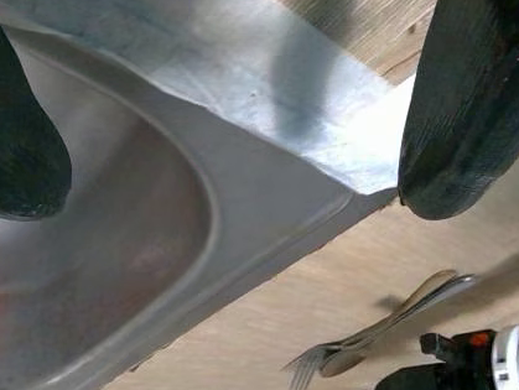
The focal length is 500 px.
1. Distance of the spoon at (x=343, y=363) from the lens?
0.430 meters.
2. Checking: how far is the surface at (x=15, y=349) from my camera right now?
0.377 meters.
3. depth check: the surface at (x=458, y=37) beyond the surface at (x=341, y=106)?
No.
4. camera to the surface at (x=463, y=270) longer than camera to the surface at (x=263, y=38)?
Yes.
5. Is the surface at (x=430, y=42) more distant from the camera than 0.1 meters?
No.
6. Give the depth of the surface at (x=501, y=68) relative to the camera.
0.061 meters.
